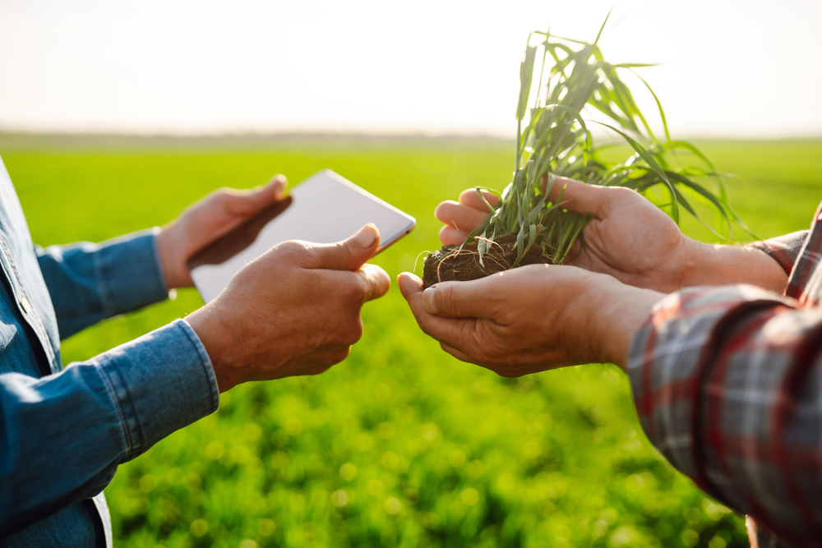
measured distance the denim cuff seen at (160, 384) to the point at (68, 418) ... 5.2 cm
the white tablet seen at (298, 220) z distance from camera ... 55.4 cm
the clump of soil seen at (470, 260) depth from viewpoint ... 44.3 cm
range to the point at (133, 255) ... 57.2 cm
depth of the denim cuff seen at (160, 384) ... 32.7 cm
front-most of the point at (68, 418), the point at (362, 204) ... The point at (68, 418)
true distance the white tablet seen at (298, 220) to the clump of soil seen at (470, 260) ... 21.5 cm
